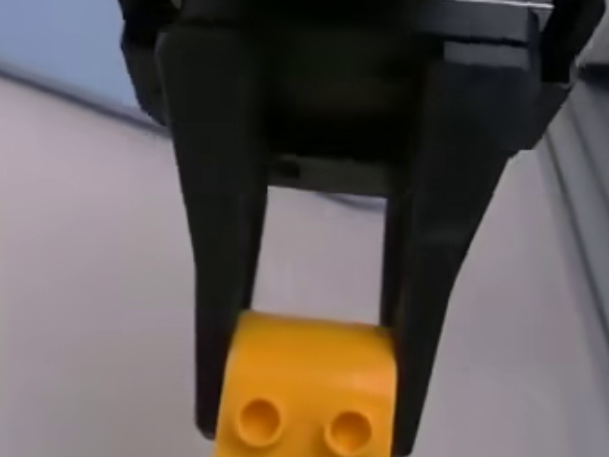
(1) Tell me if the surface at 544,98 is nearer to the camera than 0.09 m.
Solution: no
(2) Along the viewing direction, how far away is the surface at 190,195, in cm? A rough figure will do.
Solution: roughly 13 cm
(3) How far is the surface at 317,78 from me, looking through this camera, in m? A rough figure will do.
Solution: roughly 0.15 m
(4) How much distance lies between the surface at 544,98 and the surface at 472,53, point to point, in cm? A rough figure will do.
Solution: roughly 2 cm
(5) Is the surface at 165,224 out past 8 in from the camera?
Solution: yes
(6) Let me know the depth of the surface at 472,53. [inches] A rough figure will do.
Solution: roughly 5 in
